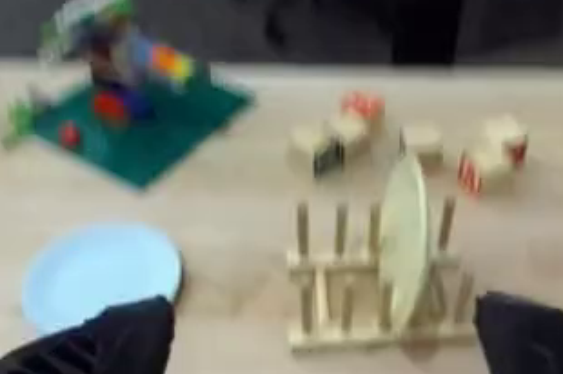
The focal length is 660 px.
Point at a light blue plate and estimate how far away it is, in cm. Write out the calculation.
Pixel: (113, 264)
Edge pixels: (24, 291), (176, 251)
Apparent size = sqrt((176 - 24)**2 + (291 - 251)**2) = 157 px
Actual size ~ 11.2 cm
Distance from the camera = focal length * actual size / apparent size = 660 * 11.2 / 157 = 47.1 cm
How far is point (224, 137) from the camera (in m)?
0.60
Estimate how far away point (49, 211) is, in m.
0.54
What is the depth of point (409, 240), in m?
0.40
